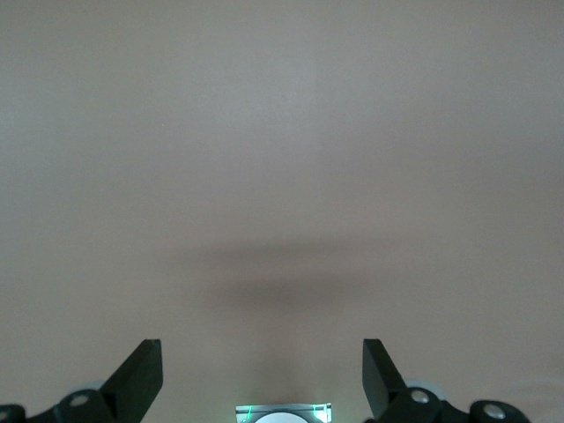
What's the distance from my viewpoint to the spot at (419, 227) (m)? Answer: Around 0.614 m.
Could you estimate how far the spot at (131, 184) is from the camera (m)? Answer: I'd estimate 0.603 m.
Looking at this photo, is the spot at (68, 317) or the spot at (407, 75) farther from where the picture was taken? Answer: That would be the spot at (68, 317).
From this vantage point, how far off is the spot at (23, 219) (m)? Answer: 0.616 m.
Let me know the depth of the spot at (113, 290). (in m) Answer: Around 0.641 m.
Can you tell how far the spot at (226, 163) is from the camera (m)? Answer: Its depth is about 0.595 m.
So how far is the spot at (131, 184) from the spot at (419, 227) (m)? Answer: Just about 0.520 m.
